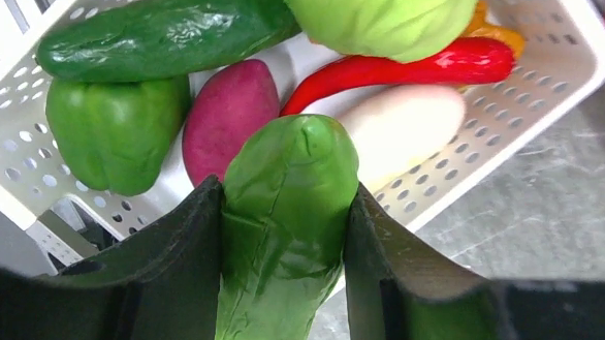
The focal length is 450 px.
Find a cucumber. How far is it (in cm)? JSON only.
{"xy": [172, 33], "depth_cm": 22.6}
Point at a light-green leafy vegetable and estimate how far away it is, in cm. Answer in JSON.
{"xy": [285, 194], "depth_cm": 11.4}
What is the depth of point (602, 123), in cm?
32.0
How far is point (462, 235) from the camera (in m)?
0.342
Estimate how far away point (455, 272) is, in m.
0.075
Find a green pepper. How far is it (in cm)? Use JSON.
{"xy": [115, 132], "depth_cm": 24.0}
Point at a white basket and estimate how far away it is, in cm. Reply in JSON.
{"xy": [553, 81], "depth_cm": 24.7}
